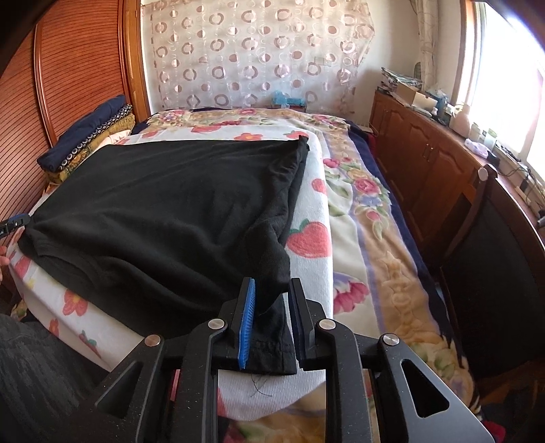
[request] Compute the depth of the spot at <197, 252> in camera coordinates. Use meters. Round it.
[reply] Roughly 0.18 m.
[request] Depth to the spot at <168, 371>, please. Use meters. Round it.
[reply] 0.06 m from the camera.
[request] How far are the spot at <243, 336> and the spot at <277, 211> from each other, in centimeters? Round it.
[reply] About 15 cm apart.
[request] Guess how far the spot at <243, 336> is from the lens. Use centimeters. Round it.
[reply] 7 cm, roughly.
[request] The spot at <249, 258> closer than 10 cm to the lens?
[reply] nope
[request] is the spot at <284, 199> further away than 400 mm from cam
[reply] nope
